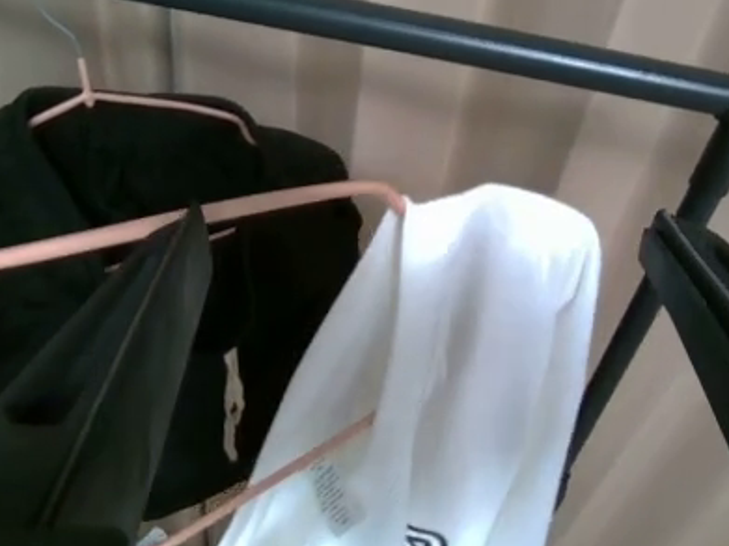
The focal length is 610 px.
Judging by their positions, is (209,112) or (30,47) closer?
(209,112)

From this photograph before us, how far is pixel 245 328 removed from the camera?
1.548ft

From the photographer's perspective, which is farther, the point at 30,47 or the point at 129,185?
the point at 30,47

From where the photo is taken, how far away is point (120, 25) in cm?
59.6

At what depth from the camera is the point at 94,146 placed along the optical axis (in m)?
0.397

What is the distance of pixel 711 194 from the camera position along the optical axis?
0.334 m

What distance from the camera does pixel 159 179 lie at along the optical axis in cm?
45.2

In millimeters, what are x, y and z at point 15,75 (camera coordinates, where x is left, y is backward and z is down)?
(372, -645, -211)

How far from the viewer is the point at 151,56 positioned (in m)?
0.609

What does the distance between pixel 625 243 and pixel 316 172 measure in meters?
0.349

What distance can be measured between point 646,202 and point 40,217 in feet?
1.748

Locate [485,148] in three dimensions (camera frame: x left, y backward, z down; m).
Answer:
(-0.122, -0.598, -0.125)

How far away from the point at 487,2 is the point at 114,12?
36.2 centimetres

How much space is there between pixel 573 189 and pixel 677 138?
0.346 feet

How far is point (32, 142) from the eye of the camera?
355 millimetres

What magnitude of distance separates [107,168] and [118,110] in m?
0.042

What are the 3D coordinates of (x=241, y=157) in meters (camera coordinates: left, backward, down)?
(0.095, -0.468, -0.089)

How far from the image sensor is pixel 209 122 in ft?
1.475

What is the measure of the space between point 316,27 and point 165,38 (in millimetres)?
350

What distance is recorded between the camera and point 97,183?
0.411 m
